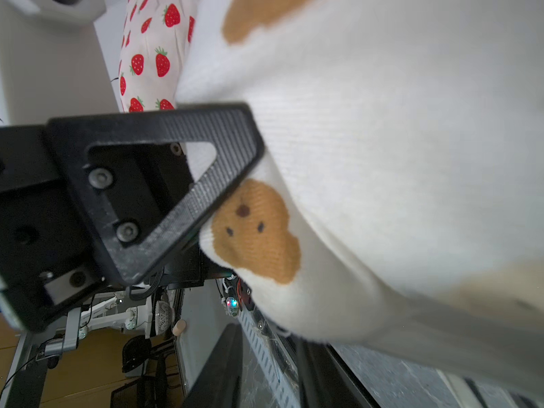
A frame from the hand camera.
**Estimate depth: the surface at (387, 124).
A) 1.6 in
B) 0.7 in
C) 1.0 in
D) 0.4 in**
A) 1.6 in

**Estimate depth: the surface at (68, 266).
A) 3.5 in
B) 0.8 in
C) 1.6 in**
A) 3.5 in

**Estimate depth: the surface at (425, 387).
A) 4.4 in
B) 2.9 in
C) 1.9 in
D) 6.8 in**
D) 6.8 in

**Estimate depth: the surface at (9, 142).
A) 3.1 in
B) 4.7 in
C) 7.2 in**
A) 3.1 in

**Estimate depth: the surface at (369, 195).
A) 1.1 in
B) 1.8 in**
B) 1.8 in

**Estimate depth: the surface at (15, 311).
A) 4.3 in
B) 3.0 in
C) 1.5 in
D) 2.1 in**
B) 3.0 in

